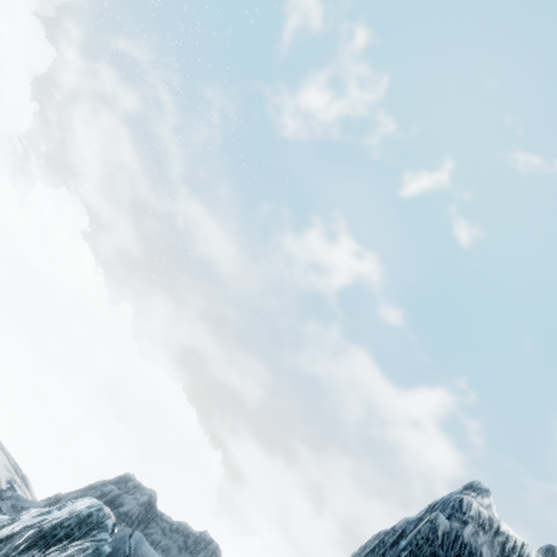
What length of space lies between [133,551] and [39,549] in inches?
41.5

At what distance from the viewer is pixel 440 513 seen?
21390 millimetres

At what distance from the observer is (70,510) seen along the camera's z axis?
6285 mm

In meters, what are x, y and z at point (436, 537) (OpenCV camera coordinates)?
(6.74, 10.81, 20.38)

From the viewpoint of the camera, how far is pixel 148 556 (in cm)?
603

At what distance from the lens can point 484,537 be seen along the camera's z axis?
21707 mm

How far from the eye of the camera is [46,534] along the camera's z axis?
580cm

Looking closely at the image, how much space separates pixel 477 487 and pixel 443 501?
2.36 m

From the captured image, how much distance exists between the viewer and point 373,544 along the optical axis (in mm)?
22199

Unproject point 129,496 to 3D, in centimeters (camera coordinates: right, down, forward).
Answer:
(-1180, 1707, 3872)

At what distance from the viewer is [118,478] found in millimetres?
42760

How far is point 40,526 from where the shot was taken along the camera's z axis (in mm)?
5938

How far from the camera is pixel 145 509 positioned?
38.5 metres

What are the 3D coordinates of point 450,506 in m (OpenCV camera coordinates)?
(8.17, 10.53, 22.49)
